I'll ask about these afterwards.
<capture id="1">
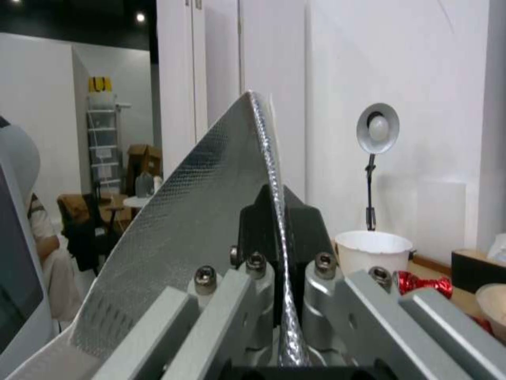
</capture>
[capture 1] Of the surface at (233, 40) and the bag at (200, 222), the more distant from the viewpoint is the surface at (233, 40).
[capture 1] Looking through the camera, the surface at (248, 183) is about 0.167 m away.
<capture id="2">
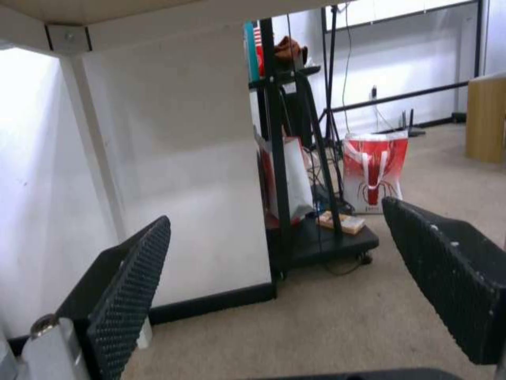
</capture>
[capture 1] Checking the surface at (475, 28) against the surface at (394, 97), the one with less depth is the surface at (475, 28).
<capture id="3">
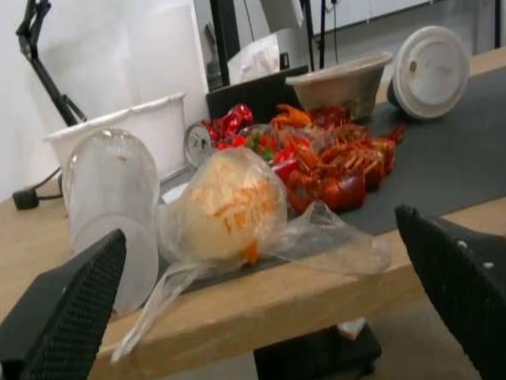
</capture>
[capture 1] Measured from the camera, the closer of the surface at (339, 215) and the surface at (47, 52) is the surface at (339, 215).
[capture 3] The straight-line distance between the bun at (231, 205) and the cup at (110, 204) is 0.078 m.
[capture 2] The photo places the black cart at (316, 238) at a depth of 1.042 m.
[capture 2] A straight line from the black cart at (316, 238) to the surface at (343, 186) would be 0.421 m long.
